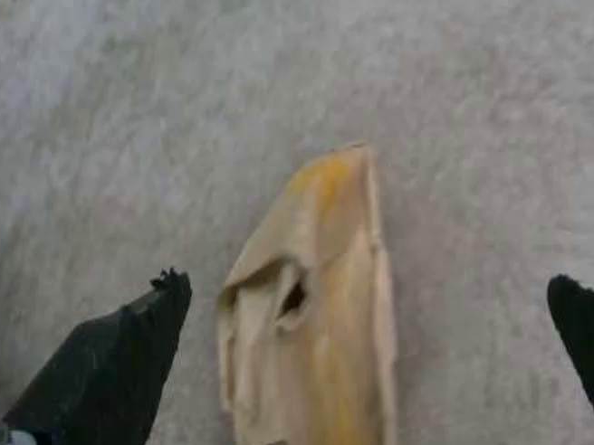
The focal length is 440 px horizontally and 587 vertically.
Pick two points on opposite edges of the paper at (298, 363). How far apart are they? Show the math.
True size ≈ 7.4 cm
Edge pixels: (219, 368), (395, 358)
Apparent size = sqrt((395 - 219)^2 + (368 - 358)^2) = 176 px
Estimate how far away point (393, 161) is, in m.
0.218
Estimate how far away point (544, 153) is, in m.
0.219
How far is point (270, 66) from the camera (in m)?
0.225
